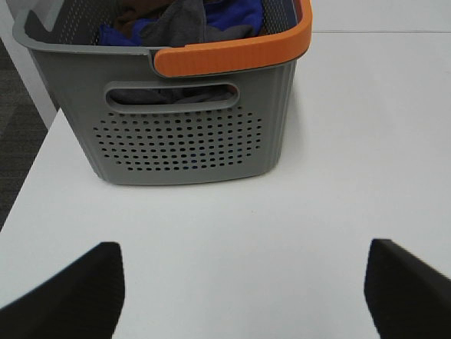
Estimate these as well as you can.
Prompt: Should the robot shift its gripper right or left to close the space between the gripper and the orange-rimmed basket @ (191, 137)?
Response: left

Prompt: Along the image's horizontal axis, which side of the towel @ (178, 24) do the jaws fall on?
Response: right

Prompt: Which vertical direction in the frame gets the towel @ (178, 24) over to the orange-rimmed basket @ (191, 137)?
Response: down

